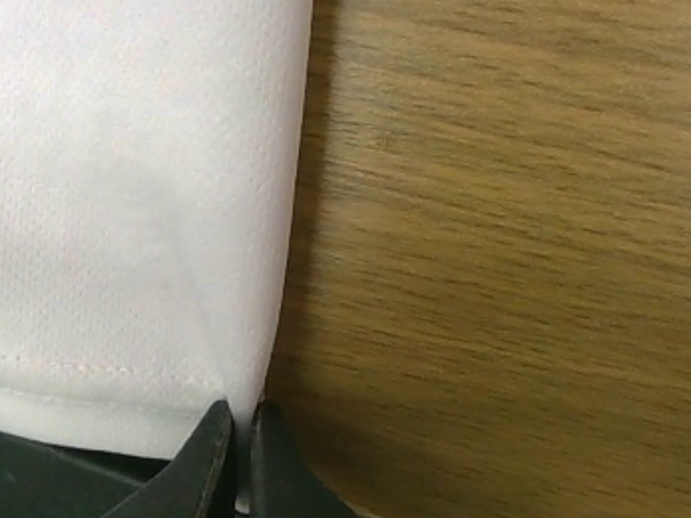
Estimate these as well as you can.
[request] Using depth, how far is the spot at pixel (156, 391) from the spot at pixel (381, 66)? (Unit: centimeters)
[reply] 7.2
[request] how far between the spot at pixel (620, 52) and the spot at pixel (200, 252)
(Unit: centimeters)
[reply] 7.0
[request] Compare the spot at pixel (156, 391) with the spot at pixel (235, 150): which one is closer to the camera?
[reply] spot at pixel (235, 150)
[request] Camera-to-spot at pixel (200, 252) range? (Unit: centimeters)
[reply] 13.1
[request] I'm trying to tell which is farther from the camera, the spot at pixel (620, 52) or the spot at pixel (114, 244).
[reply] spot at pixel (114, 244)
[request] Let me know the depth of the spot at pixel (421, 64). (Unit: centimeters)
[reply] 11.5
